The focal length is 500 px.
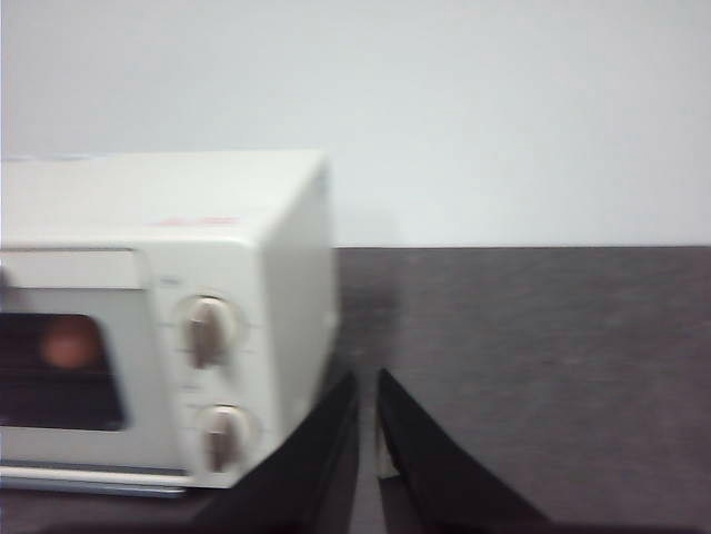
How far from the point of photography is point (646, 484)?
0.357 meters

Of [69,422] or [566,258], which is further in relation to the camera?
[566,258]

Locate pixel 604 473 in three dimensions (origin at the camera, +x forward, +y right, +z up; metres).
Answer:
(0.367, 0.175, -0.152)

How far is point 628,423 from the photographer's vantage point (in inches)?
16.21

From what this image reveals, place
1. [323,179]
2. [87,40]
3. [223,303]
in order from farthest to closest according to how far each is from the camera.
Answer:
[87,40] > [323,179] > [223,303]

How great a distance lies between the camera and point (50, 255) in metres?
0.271

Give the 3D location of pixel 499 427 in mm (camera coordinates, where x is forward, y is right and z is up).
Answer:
(412, 111, -133)

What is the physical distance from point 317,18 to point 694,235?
0.602 m

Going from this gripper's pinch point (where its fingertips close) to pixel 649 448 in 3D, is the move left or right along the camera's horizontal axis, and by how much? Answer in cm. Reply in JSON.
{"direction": "right", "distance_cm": 21.8}

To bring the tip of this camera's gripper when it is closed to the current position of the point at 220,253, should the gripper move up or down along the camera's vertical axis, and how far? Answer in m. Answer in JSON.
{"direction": "up", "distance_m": 0.036}

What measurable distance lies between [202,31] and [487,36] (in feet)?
1.192

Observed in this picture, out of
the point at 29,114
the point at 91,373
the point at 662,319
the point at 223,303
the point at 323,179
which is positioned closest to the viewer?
the point at 223,303

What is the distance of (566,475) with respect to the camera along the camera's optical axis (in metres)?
0.366

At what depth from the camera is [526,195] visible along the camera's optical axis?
712 millimetres

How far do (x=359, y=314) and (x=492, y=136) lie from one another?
30.9 cm

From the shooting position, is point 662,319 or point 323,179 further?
point 662,319

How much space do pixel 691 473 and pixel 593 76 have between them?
1.585 ft

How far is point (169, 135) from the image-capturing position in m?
0.711

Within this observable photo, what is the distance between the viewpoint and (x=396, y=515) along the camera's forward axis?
92 mm

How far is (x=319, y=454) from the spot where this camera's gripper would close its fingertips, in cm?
4.2

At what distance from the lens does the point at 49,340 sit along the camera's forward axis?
0.303 m

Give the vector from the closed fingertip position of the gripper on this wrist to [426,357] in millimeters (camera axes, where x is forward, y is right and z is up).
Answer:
(380, 61, -63)

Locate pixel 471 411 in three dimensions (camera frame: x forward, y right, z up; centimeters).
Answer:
(43.0, 9.2, -12.5)

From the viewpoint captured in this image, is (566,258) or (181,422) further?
(566,258)

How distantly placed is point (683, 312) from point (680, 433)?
0.705 feet

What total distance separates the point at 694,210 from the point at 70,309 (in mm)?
763

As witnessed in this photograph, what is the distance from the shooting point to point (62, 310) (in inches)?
11.38
